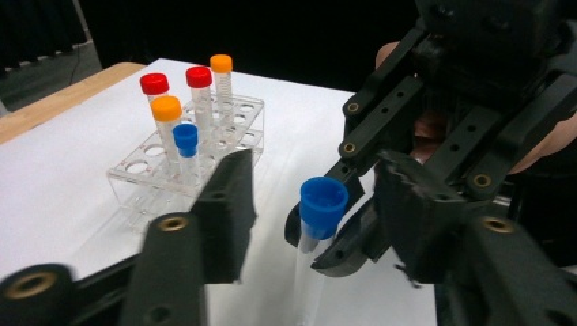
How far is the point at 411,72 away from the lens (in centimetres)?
14.5

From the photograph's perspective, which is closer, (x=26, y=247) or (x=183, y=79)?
(x=26, y=247)

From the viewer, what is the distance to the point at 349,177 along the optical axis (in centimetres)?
12.8

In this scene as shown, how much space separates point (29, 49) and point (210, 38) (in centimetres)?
160.5

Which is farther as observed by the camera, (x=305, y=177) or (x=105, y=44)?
(x=105, y=44)

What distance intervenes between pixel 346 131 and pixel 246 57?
0.989m

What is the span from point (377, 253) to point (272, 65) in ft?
3.201

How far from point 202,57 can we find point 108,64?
1.734ft

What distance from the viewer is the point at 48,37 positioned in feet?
6.426

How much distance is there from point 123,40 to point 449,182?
155.8cm

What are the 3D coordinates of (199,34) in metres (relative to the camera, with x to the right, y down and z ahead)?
(-0.335, -0.486, 1.108)

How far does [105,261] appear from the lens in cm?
24.8

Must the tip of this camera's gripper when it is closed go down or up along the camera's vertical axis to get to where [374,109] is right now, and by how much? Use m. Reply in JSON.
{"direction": "up", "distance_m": 0.033}

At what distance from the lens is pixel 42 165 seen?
1.096ft

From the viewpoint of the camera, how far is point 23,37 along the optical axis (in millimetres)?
1833

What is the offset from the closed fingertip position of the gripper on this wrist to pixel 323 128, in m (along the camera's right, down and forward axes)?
(0.040, -0.058, 0.311)

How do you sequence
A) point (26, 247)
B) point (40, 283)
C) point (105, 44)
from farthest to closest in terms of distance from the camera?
1. point (105, 44)
2. point (26, 247)
3. point (40, 283)

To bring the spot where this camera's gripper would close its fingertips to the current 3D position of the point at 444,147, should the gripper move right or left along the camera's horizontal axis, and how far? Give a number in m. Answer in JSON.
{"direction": "right", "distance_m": 0.051}

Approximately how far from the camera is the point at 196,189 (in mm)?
219

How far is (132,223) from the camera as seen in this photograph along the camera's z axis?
0.911ft

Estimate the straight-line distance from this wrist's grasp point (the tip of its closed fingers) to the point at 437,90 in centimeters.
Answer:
7.4

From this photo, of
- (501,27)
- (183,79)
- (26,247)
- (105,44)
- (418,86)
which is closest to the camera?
(501,27)

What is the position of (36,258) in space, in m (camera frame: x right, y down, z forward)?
(-0.212, 0.080, 0.247)

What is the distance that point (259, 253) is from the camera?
263 mm

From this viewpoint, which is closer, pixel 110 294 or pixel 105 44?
pixel 110 294

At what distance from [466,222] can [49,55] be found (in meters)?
2.673

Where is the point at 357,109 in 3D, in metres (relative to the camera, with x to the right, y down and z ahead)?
(0.033, -0.026, 0.140)
